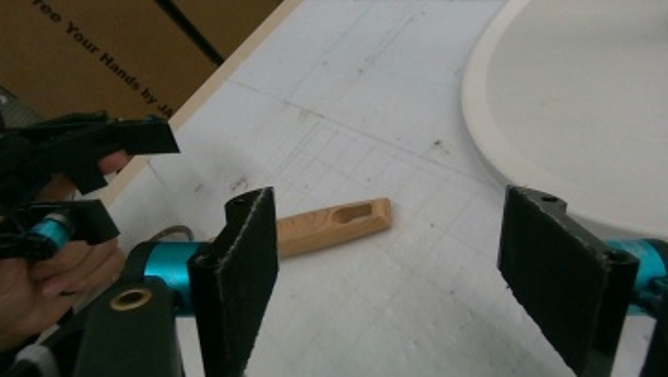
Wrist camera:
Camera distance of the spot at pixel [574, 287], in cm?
7.2 centimetres.

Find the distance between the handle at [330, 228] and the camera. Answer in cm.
20.9 centimetres.

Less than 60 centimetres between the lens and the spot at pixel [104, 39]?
Nope.

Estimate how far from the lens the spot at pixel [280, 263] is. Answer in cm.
23.5 centimetres.

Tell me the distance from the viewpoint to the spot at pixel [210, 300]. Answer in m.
0.068 metres.

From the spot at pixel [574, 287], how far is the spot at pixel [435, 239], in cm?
11.5 centimetres.

